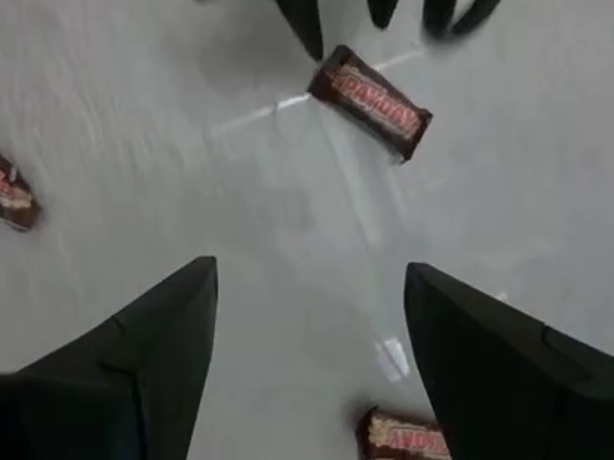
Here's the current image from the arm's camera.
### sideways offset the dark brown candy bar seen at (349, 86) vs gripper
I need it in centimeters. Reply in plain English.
Should be 4.3 cm to the right.

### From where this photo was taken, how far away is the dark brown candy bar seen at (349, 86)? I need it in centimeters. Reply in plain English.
32.9 cm.

